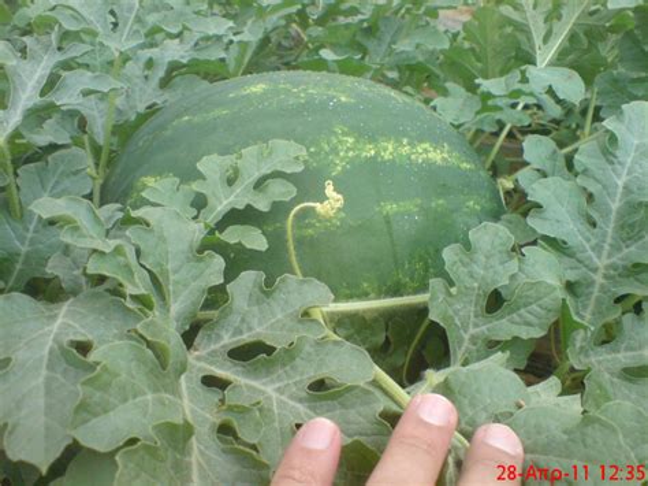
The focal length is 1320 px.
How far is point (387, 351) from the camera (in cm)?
103.2
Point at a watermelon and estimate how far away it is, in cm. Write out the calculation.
Location: (346, 151)
Opposite edges: (136, 132), (496, 216)
Size in the image = sqrt((496 - 136)^2 + (216 - 132)^2) = 370 px
Physical size: about 29.7 cm
Depth = focal length * physical size / size in the image = 1320 * 29.7 / 370 = 106.0 cm
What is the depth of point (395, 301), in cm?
100.6
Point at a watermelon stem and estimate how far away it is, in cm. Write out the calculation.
Location: (107, 134)
Opposite edges: (96, 206), (118, 52)
Size in the image = sqrt((118 - 96)^2 + (206 - 52)^2) = 156 px
Physical size: about 13.5 cm
Depth = focal length * physical size / size in the image = 1320 * 13.5 / 156 = 114.2 cm
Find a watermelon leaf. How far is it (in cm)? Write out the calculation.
Location: (477, 292)
Opposite edges: (480, 359), (499, 226)
Size in the image = sqrt((499 - 480)^2 + (359 - 226)^2) = 134 px
Physical size: about 9.8 cm
Depth = focal length * physical size / size in the image = 1320 * 9.8 / 134 = 96.5 cm
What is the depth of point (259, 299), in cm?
90.9
